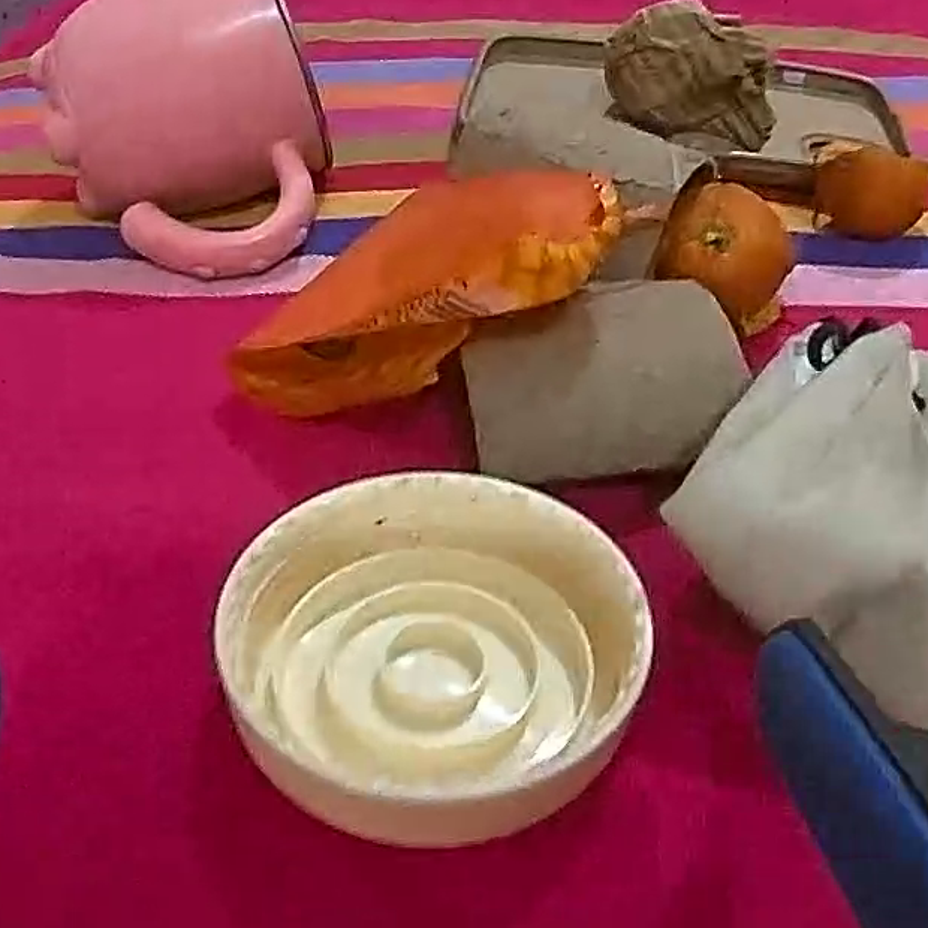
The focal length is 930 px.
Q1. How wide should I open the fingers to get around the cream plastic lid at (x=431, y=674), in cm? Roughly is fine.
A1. 6 cm

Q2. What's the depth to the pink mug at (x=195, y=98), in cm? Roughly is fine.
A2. 24 cm

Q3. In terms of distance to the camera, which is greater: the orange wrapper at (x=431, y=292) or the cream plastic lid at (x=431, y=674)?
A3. The orange wrapper

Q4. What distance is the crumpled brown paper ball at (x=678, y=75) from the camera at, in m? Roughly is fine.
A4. 0.26 m

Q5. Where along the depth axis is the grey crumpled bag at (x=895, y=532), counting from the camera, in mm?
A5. 119 mm

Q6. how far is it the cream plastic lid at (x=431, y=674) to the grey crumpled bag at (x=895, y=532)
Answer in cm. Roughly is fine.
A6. 7 cm

